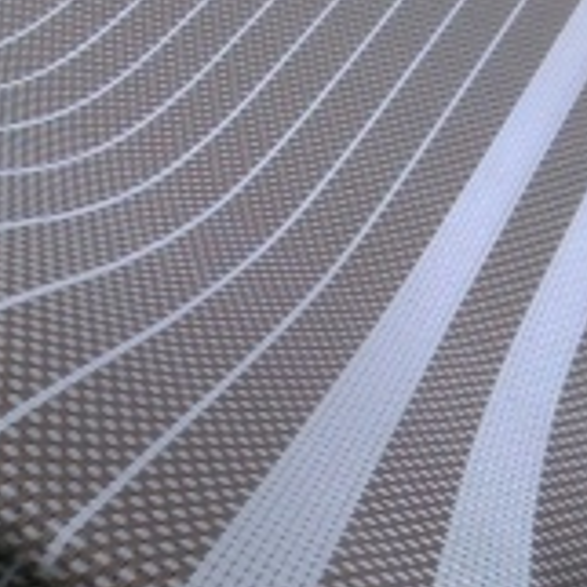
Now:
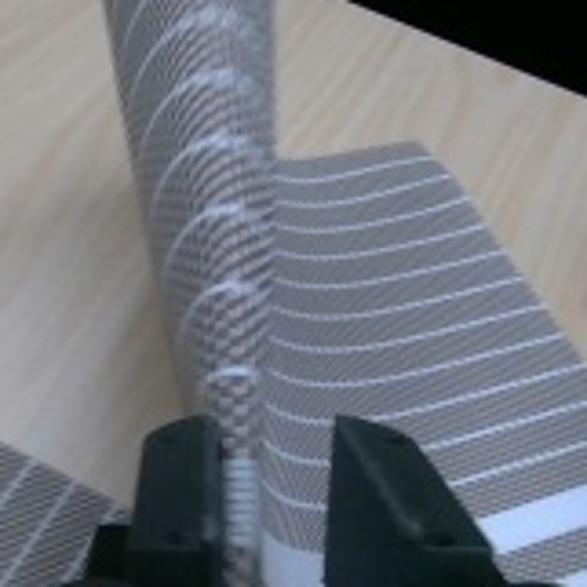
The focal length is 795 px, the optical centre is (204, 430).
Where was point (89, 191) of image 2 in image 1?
out of view
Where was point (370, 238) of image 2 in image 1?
out of view
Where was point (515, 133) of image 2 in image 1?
out of view
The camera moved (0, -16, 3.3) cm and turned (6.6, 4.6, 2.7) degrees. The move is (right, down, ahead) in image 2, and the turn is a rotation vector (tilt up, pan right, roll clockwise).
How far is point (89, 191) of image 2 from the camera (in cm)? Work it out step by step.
Match in image 1: out of view, so can't triangulate
Estimated depth: about 27.9 cm
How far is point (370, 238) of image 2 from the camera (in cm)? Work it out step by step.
Match in image 1: out of view, so can't triangulate
Estimated depth: about 28.1 cm
